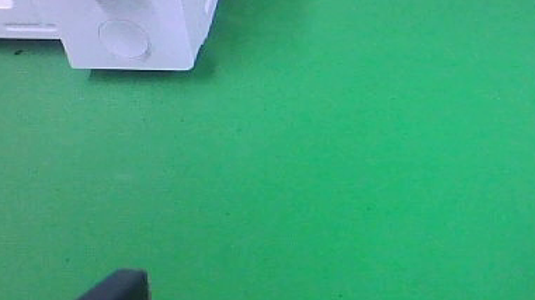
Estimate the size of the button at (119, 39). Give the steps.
True size ≈ 3.4 cm
Endpoints: (100, 39), (148, 39)
Size in the image = 148 - 100 = 48 px
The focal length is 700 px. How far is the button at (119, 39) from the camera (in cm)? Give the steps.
Distance = focal length × true size / size in the image = 700 × 3.4 / 48 = 49.6 cm
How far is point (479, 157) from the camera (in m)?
0.48
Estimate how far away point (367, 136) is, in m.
0.50
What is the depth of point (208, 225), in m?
0.44
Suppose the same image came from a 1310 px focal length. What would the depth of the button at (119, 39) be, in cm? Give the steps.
Distance = focal length × true size / size in the image = 1310 × 3.4 / 48 = 92.8 cm
